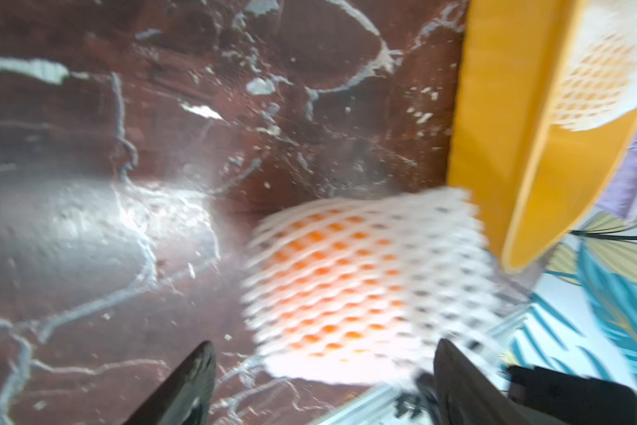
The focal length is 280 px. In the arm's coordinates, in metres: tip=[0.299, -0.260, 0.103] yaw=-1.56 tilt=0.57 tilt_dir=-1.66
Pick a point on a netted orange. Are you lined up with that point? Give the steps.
Netted orange: at (357, 285)
Spot straight below the gripper: (282, 286)
Offset right in the image ≈ 0.023 m
Offset up in the image ≈ 0.005 m
Image right, in the arm's axes = (cos(yaw), sin(yaw)) = (cos(-1.56), sin(-1.56)) = (0.011, -1.000)
Image up, in the arm's axes = (-sin(yaw), cos(yaw)) = (1.000, 0.011)
Move = offset right × image right + offset up × image up = 0.023 × (0.011, -1.000) + 0.005 × (1.000, 0.011) = (0.005, -0.023) m
New position = tip + move = (0.299, -0.260) + (0.005, -0.023) = (0.304, -0.283) m
Length of the move = √(0.005² + (-0.023)²) = 0.024 m
Lined up (within 0.02 m)? 0.024 ≥ 0.02, so no
